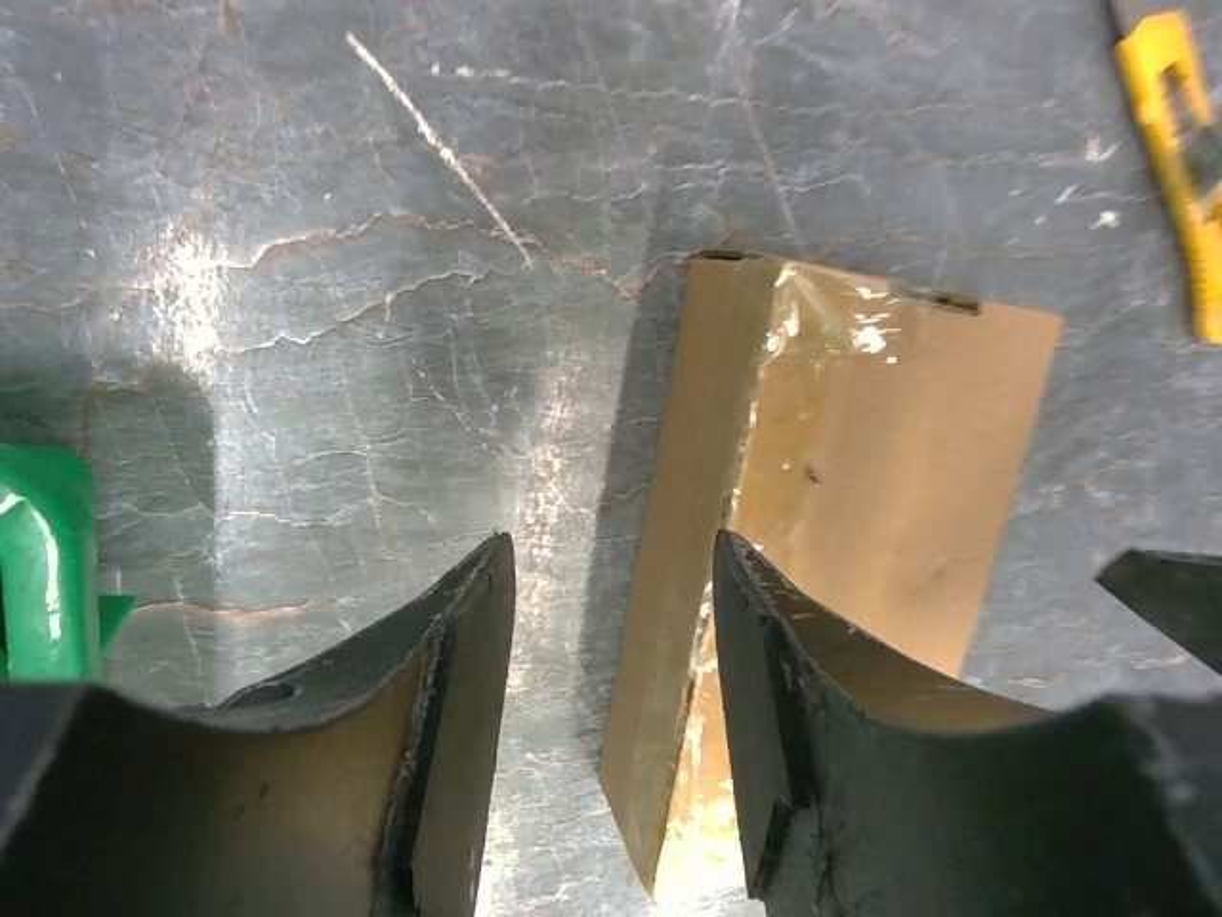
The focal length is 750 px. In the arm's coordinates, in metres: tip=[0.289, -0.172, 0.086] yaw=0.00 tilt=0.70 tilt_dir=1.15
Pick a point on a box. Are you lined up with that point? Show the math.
Box: at (850, 419)
Where the gripper would land if lowered vertically: (527, 466)
Gap right in the image ≈ 0.073 m
Gap up in the image ≈ 0.018 m
Image right, in the arm's axes = (cos(yaw), sin(yaw)) = (cos(0.00), sin(0.00)) = (1.000, 0.000)
Image up, in the arm's axes = (-sin(yaw), cos(yaw)) = (0.000, 1.000)
Move = gap right × image right + gap up × image up = 0.073 × (1.000, 0.000) + 0.018 × (0.000, 1.000) = (0.073, 0.018) m
New position = tip + move = (0.289, -0.172) + (0.073, 0.018) = (0.362, -0.154) m
Length of the move = √(0.073² + 0.018²) = 0.075 m
Lined up (within 0.02 m)? 0.075 ≥ 0.02, so no
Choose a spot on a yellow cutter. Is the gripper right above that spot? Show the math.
Yellow cutter: at (1156, 52)
Where the gripper would land if lowered vertically: (527, 466)
Gap right in the image ≈ 0.210 m
Gap up in the image ≈ 0.125 m
Image right, in the arm's axes = (cos(yaw), sin(yaw)) = (cos(0.00), sin(0.00)) = (1.000, 0.000)
Image up, in the arm's axes = (-sin(yaw), cos(yaw)) = (0.000, 1.000)
Move = gap right × image right + gap up × image up = 0.210 × (1.000, 0.000) + 0.125 × (0.000, 1.000) = (0.210, 0.125) m
New position = tip + move = (0.289, -0.172) + (0.210, 0.125) = (0.499, -0.047) m
Length of the move = √(0.210² + 0.125²) = 0.244 m
Lined up (within 0.02 m)? 0.244 ≥ 0.02, so no
